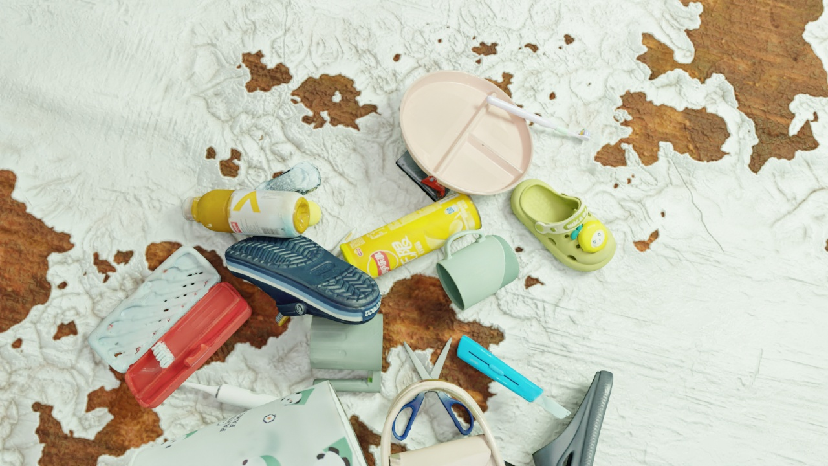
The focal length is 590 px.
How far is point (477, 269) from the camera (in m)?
0.86
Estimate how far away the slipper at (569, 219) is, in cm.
93.4
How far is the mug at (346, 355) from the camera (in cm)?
87.3
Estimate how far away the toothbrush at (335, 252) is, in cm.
91.4
